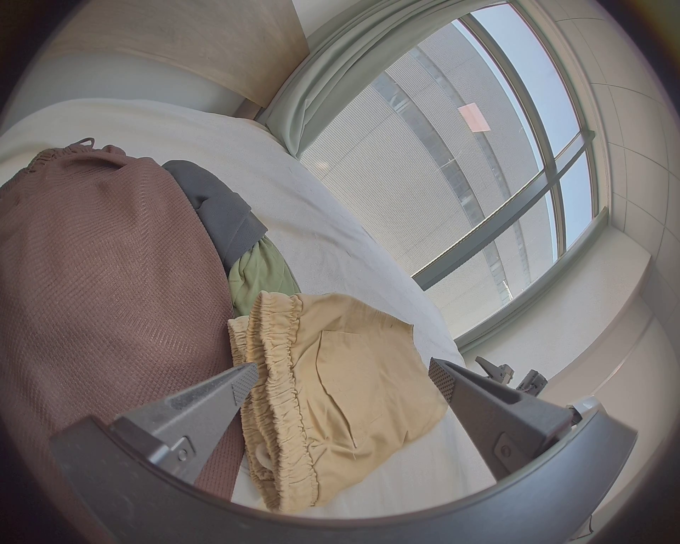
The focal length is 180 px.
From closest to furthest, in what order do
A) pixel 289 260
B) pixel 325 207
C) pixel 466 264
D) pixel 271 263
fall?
pixel 271 263, pixel 289 260, pixel 325 207, pixel 466 264

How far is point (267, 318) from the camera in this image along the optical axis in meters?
0.115

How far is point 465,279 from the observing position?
141.3 cm

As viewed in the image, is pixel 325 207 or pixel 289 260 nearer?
pixel 289 260

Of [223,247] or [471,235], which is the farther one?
[471,235]

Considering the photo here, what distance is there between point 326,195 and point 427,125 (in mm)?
820

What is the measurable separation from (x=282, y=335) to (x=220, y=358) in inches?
2.06

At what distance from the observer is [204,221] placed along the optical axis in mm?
143

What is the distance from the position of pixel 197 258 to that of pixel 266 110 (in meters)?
1.041

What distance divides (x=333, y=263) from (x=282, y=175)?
13.37 inches

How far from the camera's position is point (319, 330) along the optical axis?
169 millimetres

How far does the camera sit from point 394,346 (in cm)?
36.9

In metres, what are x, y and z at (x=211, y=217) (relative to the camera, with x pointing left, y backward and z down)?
(0.124, -0.152, -0.053)

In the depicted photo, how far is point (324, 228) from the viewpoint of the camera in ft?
1.635

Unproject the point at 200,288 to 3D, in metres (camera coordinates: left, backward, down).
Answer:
(0.107, -0.120, 0.012)

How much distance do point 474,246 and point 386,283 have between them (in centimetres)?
103.9

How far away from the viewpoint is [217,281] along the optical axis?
5.43 inches

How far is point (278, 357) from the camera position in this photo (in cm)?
11.5

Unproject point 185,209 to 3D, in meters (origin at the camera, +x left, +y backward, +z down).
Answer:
(0.136, -0.127, -0.056)

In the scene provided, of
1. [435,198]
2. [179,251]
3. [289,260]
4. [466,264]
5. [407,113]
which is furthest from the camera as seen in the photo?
[466,264]

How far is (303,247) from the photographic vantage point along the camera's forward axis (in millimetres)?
346

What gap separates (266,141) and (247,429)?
0.862 m
